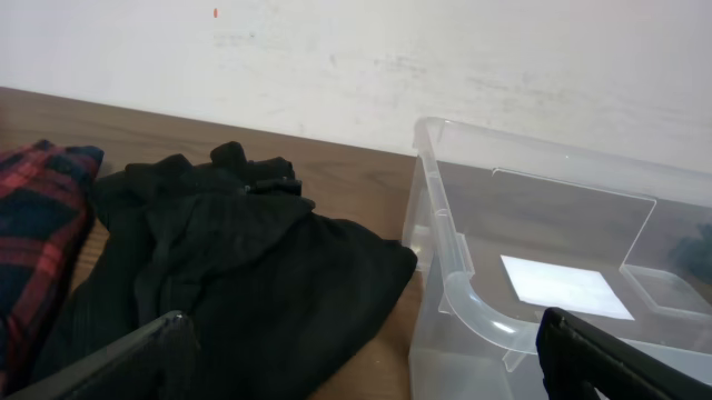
Is the plaid shirt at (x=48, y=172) on the left or right of the gripper as seen in the photo? Reply in plain English.
To bring the tool in line with the plaid shirt, nudge it left.
What's the forward offset of the container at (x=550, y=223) from the fingertips along the tool axis? Reply in plain English.
The fingertips would draw even with the container after a forward move of 30.0 centimetres.
Give the horizontal offset in the image from the fingertips to the container. Reply in plain English.
The off-center distance of the container from the gripper centerline is 22.7 centimetres to the right.
How far forward is the plaid shirt, measured from the fingertips along where the gripper points? Reply in plain English.
Along where the gripper points, the separation between its tips and the plaid shirt is 22.8 centimetres.
